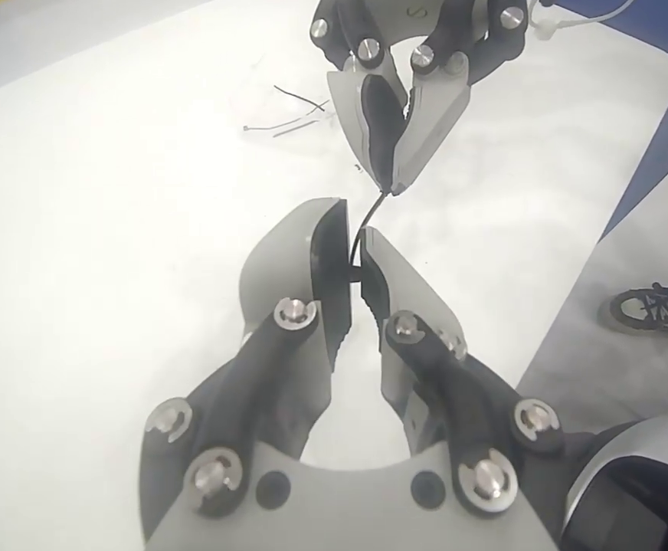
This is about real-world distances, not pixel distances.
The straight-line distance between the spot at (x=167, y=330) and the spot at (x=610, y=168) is 17.2 inches.
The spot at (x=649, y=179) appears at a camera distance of 25.7 inches.
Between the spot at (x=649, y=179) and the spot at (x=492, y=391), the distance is 33.6 inches.
